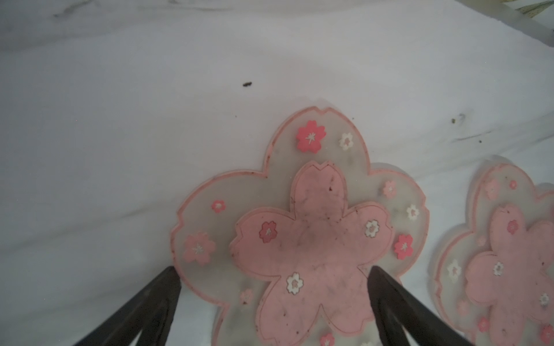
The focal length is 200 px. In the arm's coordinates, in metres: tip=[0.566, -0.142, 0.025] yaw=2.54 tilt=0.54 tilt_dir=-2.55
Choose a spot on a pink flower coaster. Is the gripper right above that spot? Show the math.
Pink flower coaster: pixel (281, 234)
Where the gripper would land: (268, 270)
Gap right in the image ≈ 0.008 m
Gap up in the image ≈ 0.017 m
Image right, in the arm's axes = (cos(yaw), sin(yaw)) = (cos(2.54), sin(2.54)) = (-0.824, 0.566)
Image up, in the arm's axes = (-sin(yaw), cos(yaw)) = (-0.566, -0.824)
Move = gap right × image right + gap up × image up = 0.008 × (-0.824, 0.566) + 0.017 × (-0.566, -0.824) = (-0.016, -0.009) m
Target = tip + move = (0.566, -0.142) + (-0.016, -0.009) = (0.550, -0.151) m
Distance to move = √((-0.016)² + (-0.009)²) = 0.018 m
Lined up (within 0.02 m)? 0.018 < 0.02, so yes
